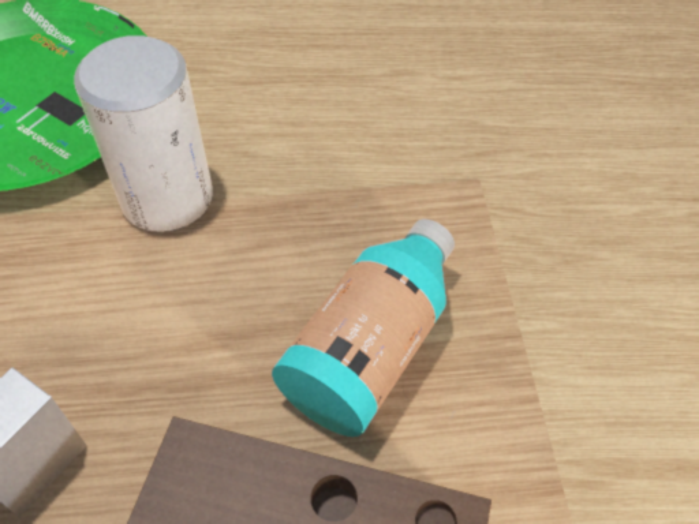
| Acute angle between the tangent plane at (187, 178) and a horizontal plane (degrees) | 90 |
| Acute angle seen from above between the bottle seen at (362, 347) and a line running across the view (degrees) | 58 |
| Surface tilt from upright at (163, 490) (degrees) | 90 |
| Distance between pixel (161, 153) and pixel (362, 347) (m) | 0.176 |
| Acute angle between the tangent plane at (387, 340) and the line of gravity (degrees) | 51 |
